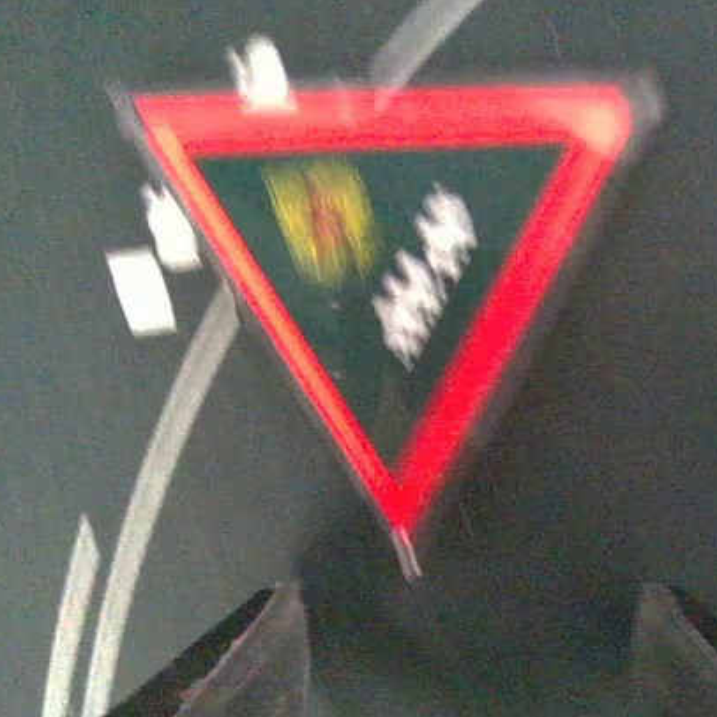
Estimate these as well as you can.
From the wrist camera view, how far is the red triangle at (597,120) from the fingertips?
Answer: 2.7 in
